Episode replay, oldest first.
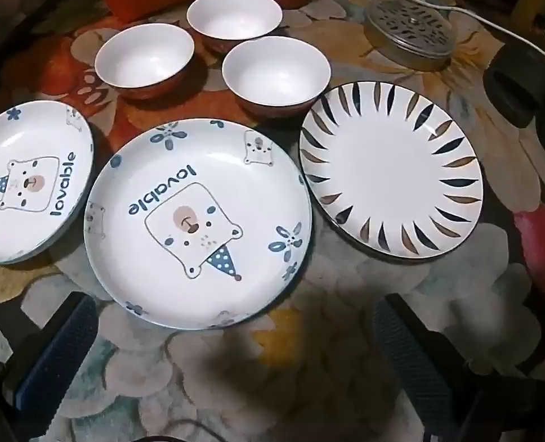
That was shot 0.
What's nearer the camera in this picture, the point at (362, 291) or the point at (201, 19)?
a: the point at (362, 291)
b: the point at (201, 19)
a
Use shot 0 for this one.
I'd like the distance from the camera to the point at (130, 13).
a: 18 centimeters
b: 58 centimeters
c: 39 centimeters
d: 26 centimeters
c
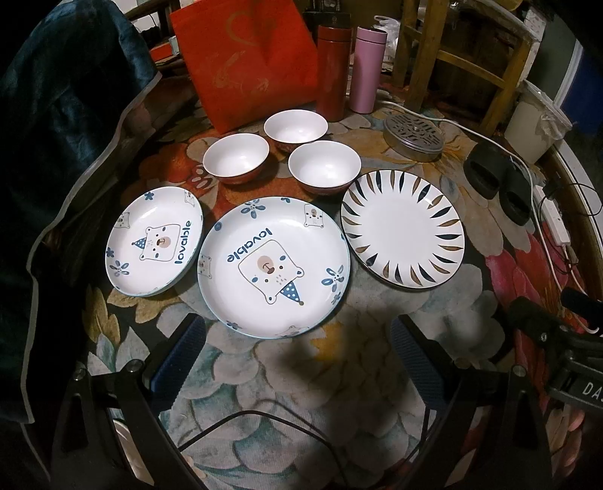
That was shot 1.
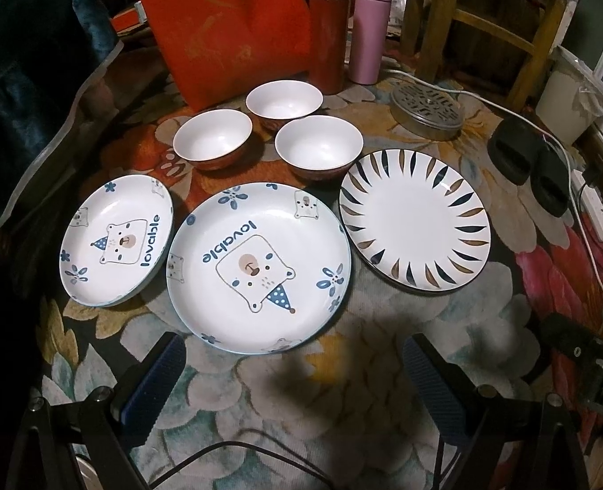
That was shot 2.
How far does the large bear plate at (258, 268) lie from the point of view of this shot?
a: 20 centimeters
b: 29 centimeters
b
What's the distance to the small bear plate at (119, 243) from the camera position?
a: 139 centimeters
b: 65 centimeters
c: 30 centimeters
c
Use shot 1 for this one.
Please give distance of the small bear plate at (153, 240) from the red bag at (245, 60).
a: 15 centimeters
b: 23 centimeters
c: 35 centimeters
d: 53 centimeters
c
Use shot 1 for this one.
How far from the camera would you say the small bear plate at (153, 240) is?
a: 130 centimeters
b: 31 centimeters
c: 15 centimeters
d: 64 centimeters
b
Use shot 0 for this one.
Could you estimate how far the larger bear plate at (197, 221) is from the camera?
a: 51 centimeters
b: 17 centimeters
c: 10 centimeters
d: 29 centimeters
d
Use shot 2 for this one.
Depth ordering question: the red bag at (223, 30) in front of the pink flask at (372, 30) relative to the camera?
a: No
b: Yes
b
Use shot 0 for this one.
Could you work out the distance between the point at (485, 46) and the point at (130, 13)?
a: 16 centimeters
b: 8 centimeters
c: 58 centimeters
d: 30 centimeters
c
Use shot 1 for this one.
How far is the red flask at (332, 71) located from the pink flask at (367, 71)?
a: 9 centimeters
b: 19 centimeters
a
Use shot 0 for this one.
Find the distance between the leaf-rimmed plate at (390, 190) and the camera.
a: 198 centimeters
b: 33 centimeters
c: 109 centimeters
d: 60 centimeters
b
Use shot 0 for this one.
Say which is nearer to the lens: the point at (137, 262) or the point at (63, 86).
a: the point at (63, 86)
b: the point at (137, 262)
b
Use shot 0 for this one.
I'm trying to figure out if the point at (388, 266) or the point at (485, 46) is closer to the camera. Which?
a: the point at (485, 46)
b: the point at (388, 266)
b
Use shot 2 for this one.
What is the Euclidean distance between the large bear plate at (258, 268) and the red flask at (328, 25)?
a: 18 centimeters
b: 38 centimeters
b
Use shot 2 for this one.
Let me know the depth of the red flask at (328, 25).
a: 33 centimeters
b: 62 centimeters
a
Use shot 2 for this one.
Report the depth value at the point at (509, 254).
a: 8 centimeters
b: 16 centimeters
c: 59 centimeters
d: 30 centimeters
d
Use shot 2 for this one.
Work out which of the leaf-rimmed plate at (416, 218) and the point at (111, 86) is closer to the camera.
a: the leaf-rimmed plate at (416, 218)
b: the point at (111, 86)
a
